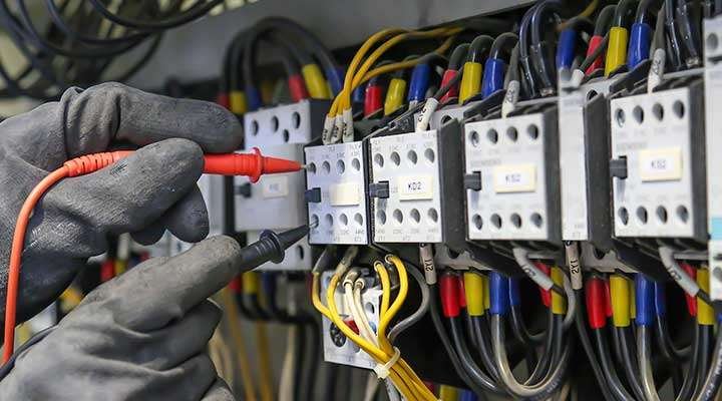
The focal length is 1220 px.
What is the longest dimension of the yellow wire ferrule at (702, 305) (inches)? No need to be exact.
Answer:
It measures roughly 1 in.
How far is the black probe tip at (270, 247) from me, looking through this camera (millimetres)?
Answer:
624 mm, roughly.
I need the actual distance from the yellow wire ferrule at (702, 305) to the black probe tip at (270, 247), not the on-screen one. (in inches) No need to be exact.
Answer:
Straight line: 8 in.
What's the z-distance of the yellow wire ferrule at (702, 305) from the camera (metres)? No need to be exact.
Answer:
It's roughly 0.58 m from the lens.
